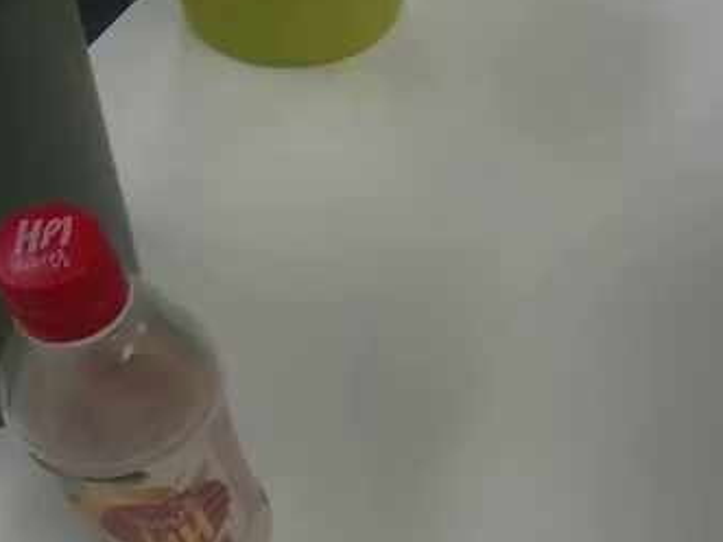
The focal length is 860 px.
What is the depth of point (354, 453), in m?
0.421
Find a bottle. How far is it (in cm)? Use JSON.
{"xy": [132, 449], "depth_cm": 25.7}
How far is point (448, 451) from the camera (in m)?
0.424
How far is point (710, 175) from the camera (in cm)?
53.9
